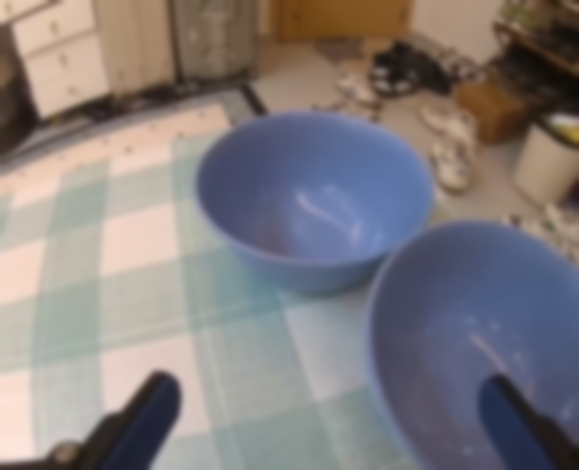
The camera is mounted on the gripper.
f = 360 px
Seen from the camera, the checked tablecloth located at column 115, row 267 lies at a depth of 13.9 in.
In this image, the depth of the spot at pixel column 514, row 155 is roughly 56.0 in.
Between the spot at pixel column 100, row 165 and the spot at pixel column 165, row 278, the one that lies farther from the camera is the spot at pixel column 100, row 165.
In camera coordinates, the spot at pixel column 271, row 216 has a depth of 14.5 in.
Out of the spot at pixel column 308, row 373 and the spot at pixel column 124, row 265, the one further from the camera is the spot at pixel column 124, row 265.
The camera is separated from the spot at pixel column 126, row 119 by 62.6 in.
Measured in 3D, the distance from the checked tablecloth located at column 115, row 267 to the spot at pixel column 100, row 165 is 8.0 in.
